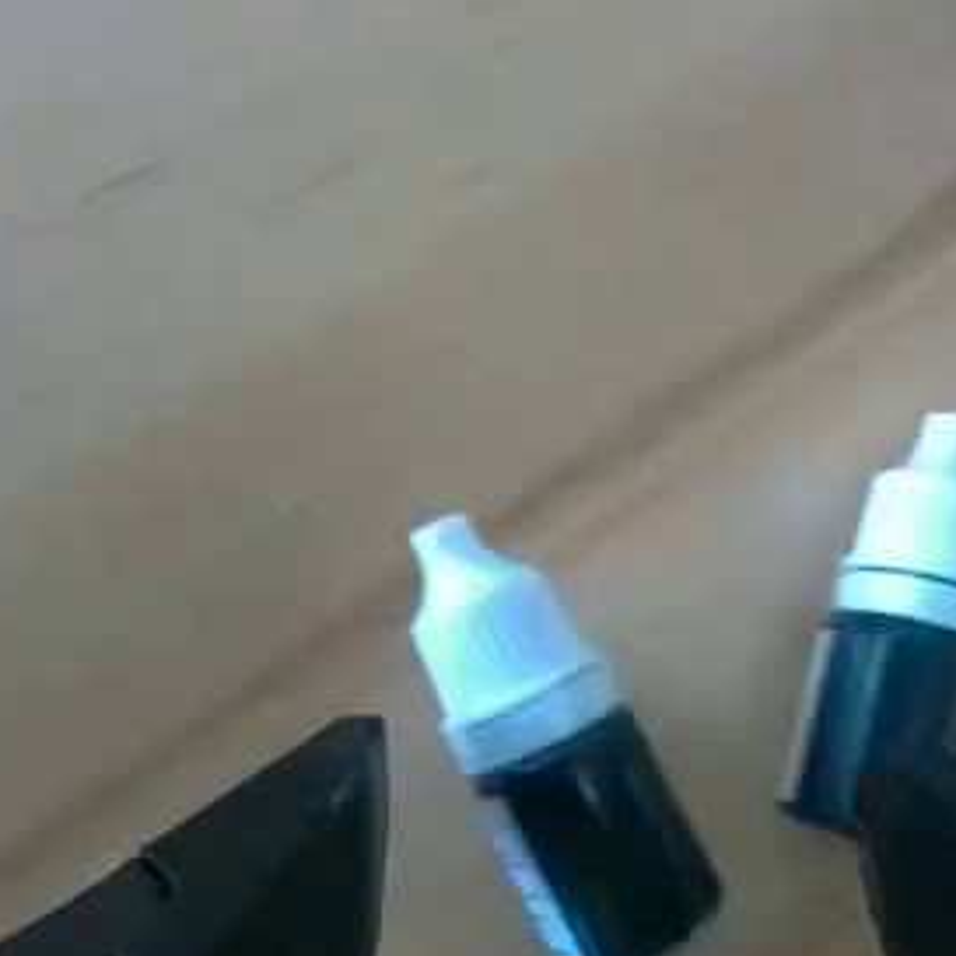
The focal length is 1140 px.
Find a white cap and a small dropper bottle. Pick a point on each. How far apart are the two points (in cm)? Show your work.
White cap: pixel (922, 569), depth: about 12.0 cm
Small dropper bottle: pixel (597, 842), depth: about 11.2 cm
Difference in the image plane: about 4.4 cm
Depth difference = 12.0 - 11.2 = 0.8 cm
Straight-line distance = sqrt(difference in the image plane^2 + depth difference^2) = sqrt(4.4^2 + 0.8^2) = 4.5 cm
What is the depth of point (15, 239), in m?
0.120
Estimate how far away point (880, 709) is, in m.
0.118
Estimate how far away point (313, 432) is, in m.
0.124
